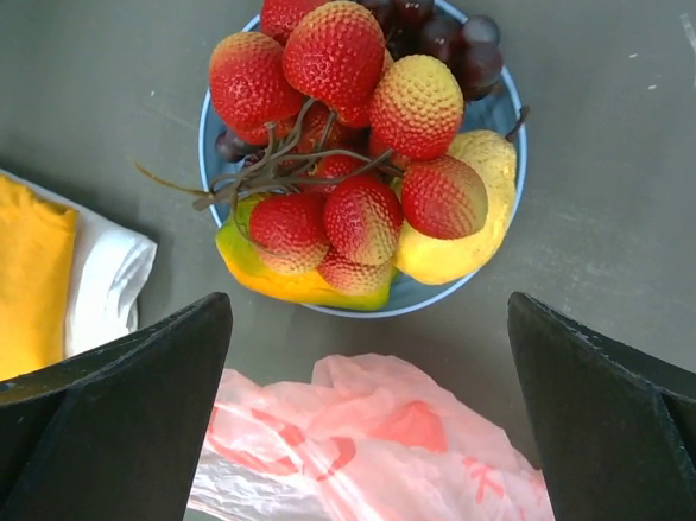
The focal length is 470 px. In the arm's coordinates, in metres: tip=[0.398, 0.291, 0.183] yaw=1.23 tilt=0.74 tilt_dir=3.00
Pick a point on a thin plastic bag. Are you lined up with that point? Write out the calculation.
Thin plastic bag: pixel (371, 443)
Where the gripper would land if lowered vertically: (403, 252)
Error right in the picture ≈ -0.009 m
Error up in the picture ≈ -0.084 m
Picture right, in the arm's axes = (cos(yaw), sin(yaw)) = (cos(1.23), sin(1.23)) = (0.334, 0.942)
Picture up, in the arm's axes = (-sin(yaw), cos(yaw)) = (-0.942, 0.334)
Move = error right · picture right + error up · picture up = -0.009 · (0.334, 0.942) + (-0.084) · (-0.942, 0.334) = (0.076, -0.037) m
Target = tip + move = (0.398, 0.291) + (0.076, -0.037) = (0.474, 0.254) m
Distance to move = √(0.076² + (-0.037)²) = 0.085 m
Lined up (within 0.02 m)? 0.085 ≥ 0.02, so no
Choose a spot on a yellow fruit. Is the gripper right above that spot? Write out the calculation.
Yellow fruit: pixel (434, 260)
Where the gripper would land if lowered vertically: (403, 252)
Error right in the picture ≈ 0.015 m
Error up in the picture ≈ -0.003 m
Picture right, in the arm's axes = (cos(yaw), sin(yaw)) = (cos(1.23), sin(1.23)) = (0.334, 0.942)
Picture up, in the arm's axes = (-sin(yaw), cos(yaw)) = (-0.942, 0.334)
Move = error right · picture right + error up · picture up = 0.015 · (0.334, 0.942) + (-0.003) · (-0.942, 0.334) = (0.008, 0.013) m
Target = tip + move = (0.398, 0.291) + (0.008, 0.013) = (0.406, 0.304) m
Distance to move = √(0.008² + 0.013²) = 0.015 m
Lined up (within 0.02 m)? 0.015 < 0.02, so yes
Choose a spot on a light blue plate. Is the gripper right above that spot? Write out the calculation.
Light blue plate: pixel (497, 112)
Where the gripper would land if lowered vertically: (403, 252)
Error right in the picture ≈ 0.047 m
Error up in the picture ≈ 0.076 m
Picture right, in the arm's axes = (cos(yaw), sin(yaw)) = (cos(1.23), sin(1.23)) = (0.334, 0.942)
Picture up, in the arm's axes = (-sin(yaw), cos(yaw)) = (-0.942, 0.334)
Move = error right · picture right + error up · picture up = 0.047 · (0.334, 0.942) + 0.076 · (-0.942, 0.334) = (-0.056, 0.070) m
Target = tip + move = (0.398, 0.291) + (-0.056, 0.070) = (0.342, 0.361) m
Distance to move = √((-0.056)² + 0.070²) = 0.090 m
Lined up (within 0.02 m)? 0.090 ≥ 0.02, so no
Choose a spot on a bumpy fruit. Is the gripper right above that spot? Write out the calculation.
Bumpy fruit: pixel (418, 105)
Where the gripper would land if lowered vertically: (403, 252)
Error right in the picture ≈ 0.012 m
Error up in the picture ≈ 0.066 m
Picture right, in the arm's axes = (cos(yaw), sin(yaw)) = (cos(1.23), sin(1.23)) = (0.334, 0.942)
Picture up, in the arm's axes = (-sin(yaw), cos(yaw)) = (-0.942, 0.334)
Move = error right · picture right + error up · picture up = 0.012 · (0.334, 0.942) + 0.066 · (-0.942, 0.334) = (-0.058, 0.033) m
Target = tip + move = (0.398, 0.291) + (-0.058, 0.033) = (0.340, 0.324) m
Distance to move = √((-0.058)² + 0.033²) = 0.067 m
Lined up (within 0.02 m)? 0.067 ≥ 0.02, so no
